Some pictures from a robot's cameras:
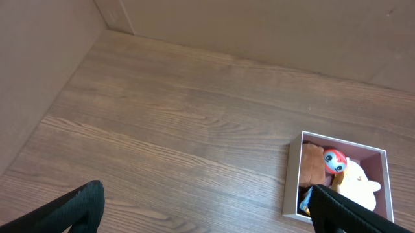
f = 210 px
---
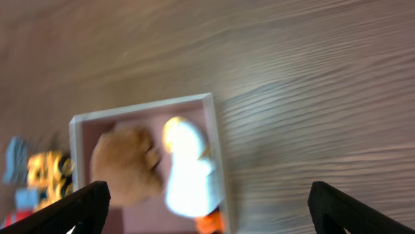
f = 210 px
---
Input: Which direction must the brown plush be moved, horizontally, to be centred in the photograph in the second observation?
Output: right
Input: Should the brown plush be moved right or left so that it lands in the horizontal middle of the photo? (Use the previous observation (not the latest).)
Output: left
